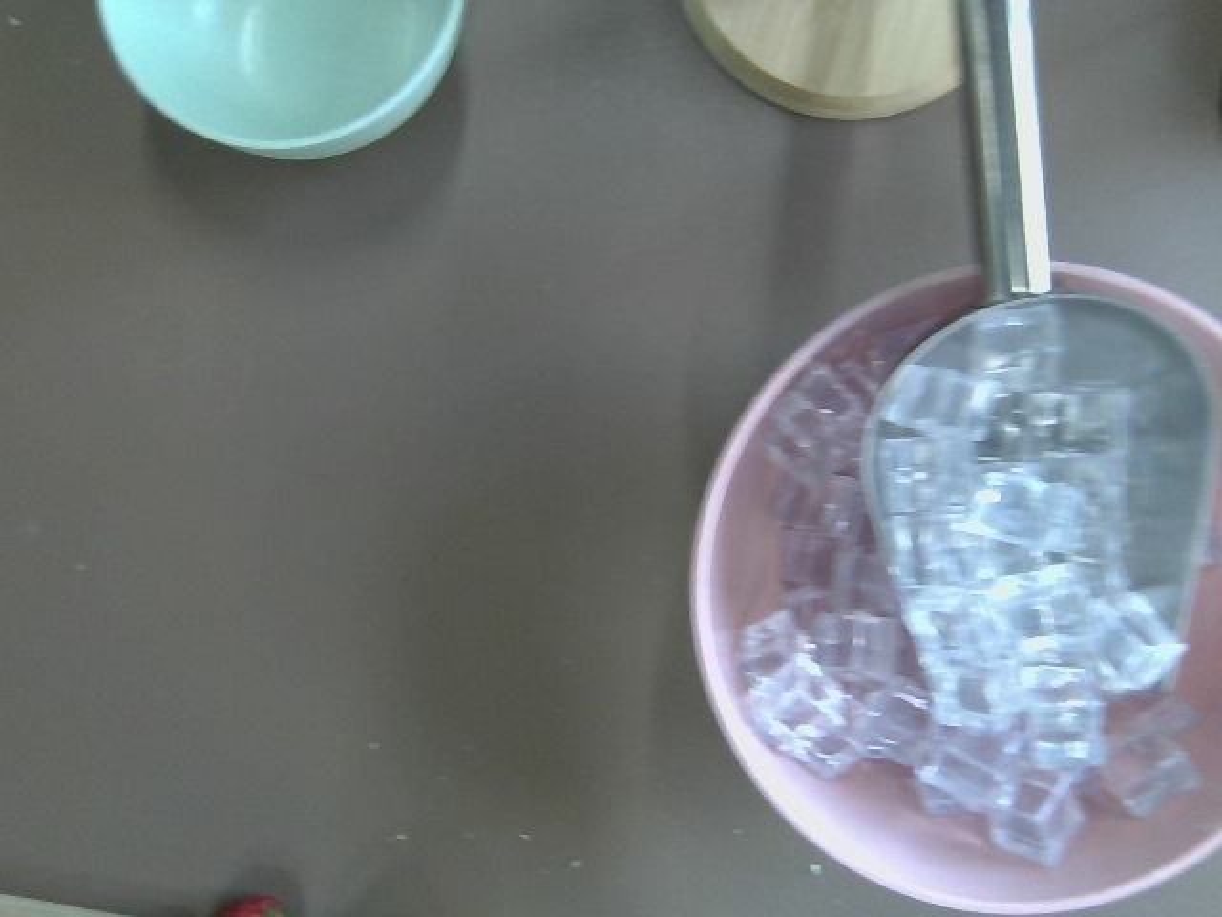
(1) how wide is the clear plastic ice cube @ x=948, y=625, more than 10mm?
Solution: yep
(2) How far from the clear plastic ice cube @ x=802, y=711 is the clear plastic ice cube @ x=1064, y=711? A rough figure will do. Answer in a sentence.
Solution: Taking depth into account, the clear plastic ice cube @ x=1064, y=711 and the clear plastic ice cube @ x=802, y=711 are 81mm apart.
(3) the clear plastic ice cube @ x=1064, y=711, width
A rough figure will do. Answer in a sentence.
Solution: The physical width of the clear plastic ice cube @ x=1064, y=711 comes out to 24mm.
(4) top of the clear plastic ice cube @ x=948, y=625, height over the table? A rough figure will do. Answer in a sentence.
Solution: Measured up from the table, the highest point of the clear plastic ice cube @ x=948, y=625 is at 89mm.
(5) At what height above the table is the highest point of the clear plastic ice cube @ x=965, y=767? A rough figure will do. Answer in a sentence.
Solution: The top of the clear plastic ice cube @ x=965, y=767 is 82mm above the table.
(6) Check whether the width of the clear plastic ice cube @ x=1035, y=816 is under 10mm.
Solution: nope
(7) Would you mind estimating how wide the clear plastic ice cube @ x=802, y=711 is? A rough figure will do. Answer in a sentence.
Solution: The width of the clear plastic ice cube @ x=802, y=711 is 30mm.
